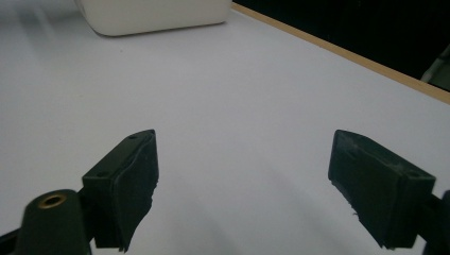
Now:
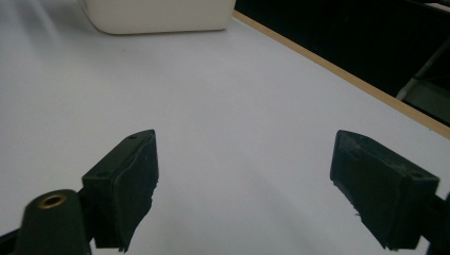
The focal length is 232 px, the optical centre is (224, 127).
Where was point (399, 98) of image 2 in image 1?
[424, 80]
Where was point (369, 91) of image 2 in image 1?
[384, 74]
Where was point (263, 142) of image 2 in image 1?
[263, 133]
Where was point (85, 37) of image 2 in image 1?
[84, 41]
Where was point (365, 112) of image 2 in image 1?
[378, 95]
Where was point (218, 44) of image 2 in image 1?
[218, 37]
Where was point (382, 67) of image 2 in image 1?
[402, 50]
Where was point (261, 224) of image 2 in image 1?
[258, 219]
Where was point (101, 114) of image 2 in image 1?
[96, 114]
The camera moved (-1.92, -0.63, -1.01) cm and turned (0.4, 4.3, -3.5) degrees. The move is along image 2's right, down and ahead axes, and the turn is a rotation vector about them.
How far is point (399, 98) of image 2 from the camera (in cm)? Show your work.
Match in image 1: (424, 80)
Lens distortion: small
Without the rotation = (424, 80) rotated by (-0.4, -4.3, 3.5) degrees = (397, 95)
Shift in y = 95 - 98 = -3 px, too small to triangulate
Depth by eye ≈ 138.3 cm
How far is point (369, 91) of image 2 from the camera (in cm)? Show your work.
Match in image 1: (384, 74)
Lens distortion: small
Without the rotation = (384, 74) rotated by (-0.4, -4.3, 3.5) degrees = (362, 87)
Shift in x = 362 - 369 = -7 px, too small to triangulate
Depth by eye ≈ 41.9 cm
